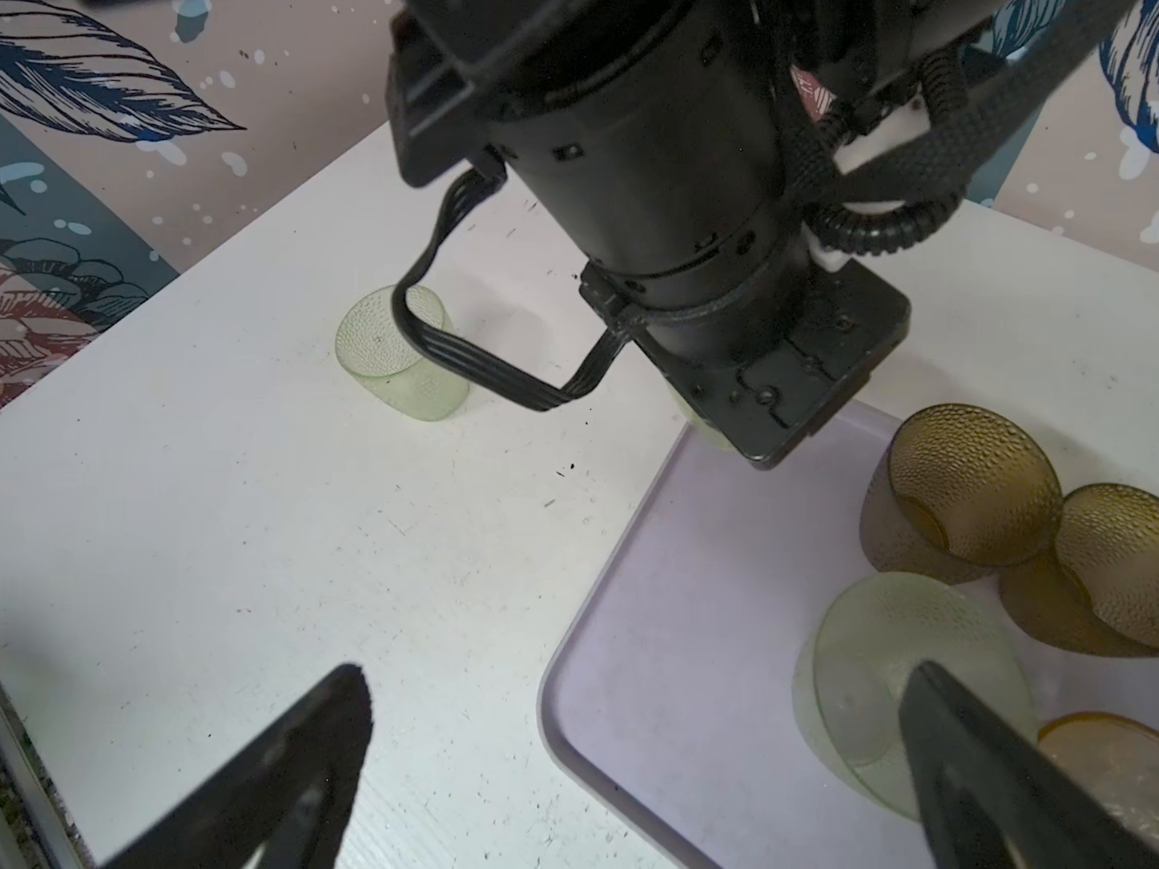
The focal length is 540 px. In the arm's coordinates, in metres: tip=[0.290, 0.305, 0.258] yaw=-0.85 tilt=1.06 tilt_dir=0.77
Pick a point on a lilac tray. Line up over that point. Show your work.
Lilac tray: at (664, 697)
Spot straight below the gripper: (673, 738)
Gap right in the image: about -0.004 m
Gap up in the image: about 0.018 m
Image right, in the arm's axes = (cos(yaw), sin(yaw)) = (cos(-0.85), sin(-0.85)) = (0.660, -0.751)
Image up, in the arm's axes = (-sin(yaw), cos(yaw)) = (0.751, 0.660)
Move = gap right * image right + gap up * image up = -0.004 * (0.660, -0.751) + 0.018 * (0.751, 0.660) = (0.011, 0.015) m
Target = tip + move = (0.290, 0.305) + (0.011, 0.015) = (0.301, 0.320) m
Distance to move = sqrt(0.011^2 + 0.015^2) = 0.019 m
Lined up before the move (within 0.02 m)? 0.019 < 0.02, so yes
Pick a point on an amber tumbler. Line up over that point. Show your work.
Amber tumbler: at (1128, 590)
Spot straight below the gripper: (673, 738)
Gap right in the image: about 0.248 m
Gap up in the image: about 0.059 m
Image right, in the arm's axes = (cos(yaw), sin(yaw)) = (cos(-0.85), sin(-0.85)) = (0.660, -0.751)
Image up, in the arm's axes = (-sin(yaw), cos(yaw)) = (0.751, 0.660)
Move = gap right * image right + gap up * image up = 0.248 * (0.660, -0.751) + 0.059 * (0.751, 0.660) = (0.208, -0.147) m
Target = tip + move = (0.290, 0.305) + (0.208, -0.147) = (0.498, 0.158) m
Distance to move = sqrt(0.208^2 + (-0.147)^2) = 0.255 m
Lined up before the move (within 0.02 m)? 0.255 >= 0.02, so no
